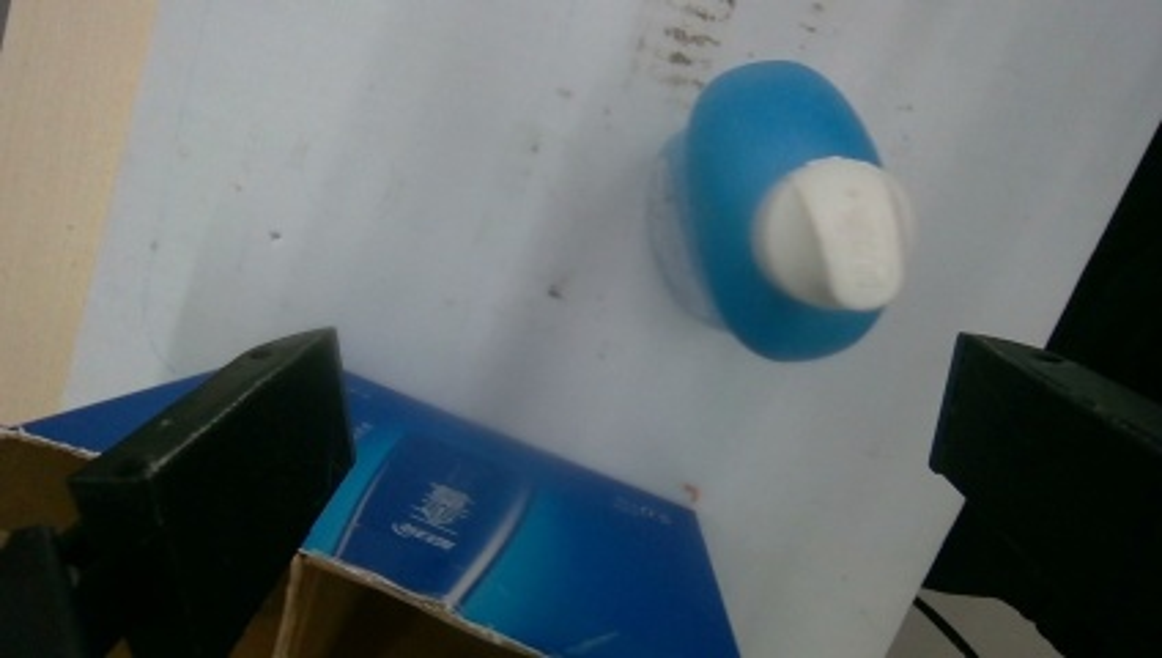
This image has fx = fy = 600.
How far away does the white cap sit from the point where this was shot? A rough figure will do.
The white cap sits about 0.12 m away.
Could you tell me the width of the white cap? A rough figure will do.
0.03 m wide.
